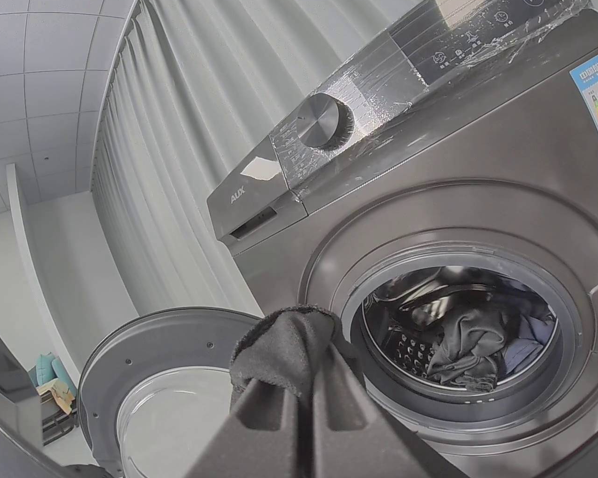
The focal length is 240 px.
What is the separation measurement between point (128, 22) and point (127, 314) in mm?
3629

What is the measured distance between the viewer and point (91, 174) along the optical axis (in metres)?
3.011

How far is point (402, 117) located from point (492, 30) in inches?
4.49

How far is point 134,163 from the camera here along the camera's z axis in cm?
178.4

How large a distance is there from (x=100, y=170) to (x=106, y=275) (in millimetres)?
1560

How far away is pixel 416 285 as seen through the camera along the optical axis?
568 millimetres

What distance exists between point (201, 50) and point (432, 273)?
55.65 inches

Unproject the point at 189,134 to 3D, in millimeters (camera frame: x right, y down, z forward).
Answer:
(-606, -558, 1175)

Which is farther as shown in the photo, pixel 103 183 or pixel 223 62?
pixel 103 183

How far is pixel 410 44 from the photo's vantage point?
0.167 metres

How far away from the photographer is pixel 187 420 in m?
0.309

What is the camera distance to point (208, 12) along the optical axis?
0.888 meters

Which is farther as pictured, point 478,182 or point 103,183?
point 103,183

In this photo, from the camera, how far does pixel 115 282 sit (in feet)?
10.293

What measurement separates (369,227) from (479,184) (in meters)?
0.126

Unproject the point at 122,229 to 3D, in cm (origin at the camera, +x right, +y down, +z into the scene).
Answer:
(-210.4, -5.9, 250.3)

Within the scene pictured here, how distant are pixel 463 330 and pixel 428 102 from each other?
1.287ft

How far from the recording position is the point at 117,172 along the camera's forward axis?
2173mm

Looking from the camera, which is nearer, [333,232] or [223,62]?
[333,232]

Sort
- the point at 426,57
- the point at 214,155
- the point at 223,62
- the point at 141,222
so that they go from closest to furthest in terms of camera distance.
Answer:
the point at 426,57 → the point at 223,62 → the point at 214,155 → the point at 141,222

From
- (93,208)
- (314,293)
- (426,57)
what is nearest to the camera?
(426,57)

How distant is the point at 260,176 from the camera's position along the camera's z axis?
33.1 centimetres

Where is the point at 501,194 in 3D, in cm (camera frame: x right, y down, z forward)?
(18.5, -3.5, 17.8)
